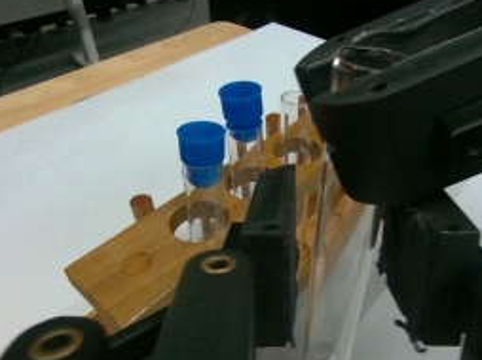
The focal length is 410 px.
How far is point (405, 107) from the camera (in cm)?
6.6
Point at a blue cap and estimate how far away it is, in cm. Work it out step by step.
Location: (202, 133)
Endpoints: (201, 122), (201, 186)
Span in pixels = 186 − 122 = 64 px
True span ≈ 2.3 cm
Depth = focal length × true span ÷ span in pixels = 410 × 2.3 ÷ 64 = 14.7 cm
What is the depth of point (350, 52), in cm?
8.5
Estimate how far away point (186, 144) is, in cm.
13.8
